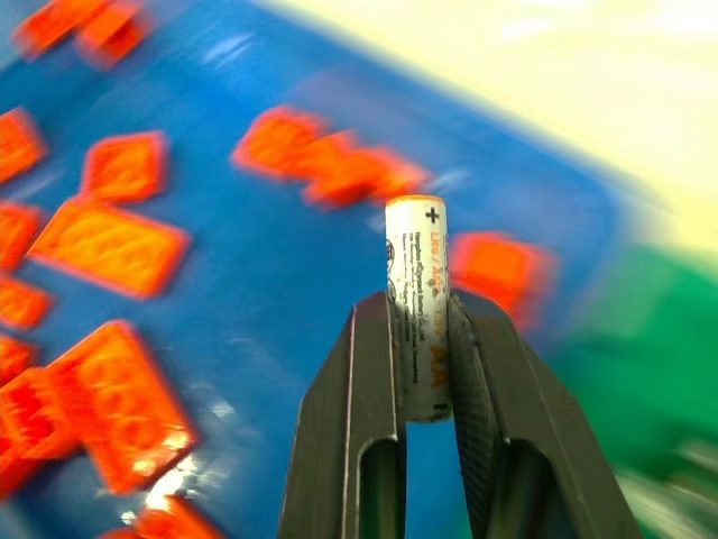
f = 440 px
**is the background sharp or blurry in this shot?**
The background is blurry, especially toward the right side.

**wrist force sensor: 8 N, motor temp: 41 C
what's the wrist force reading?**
The wrist force sensor reads 8 N.

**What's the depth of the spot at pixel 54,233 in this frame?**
approximately 8.0 inches

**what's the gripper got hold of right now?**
It's holding a white AA battery between its jaws.

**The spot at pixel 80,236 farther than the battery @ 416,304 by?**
approximately 4.5 inches

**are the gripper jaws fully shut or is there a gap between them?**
They're partly open, with a gap between the jaws.

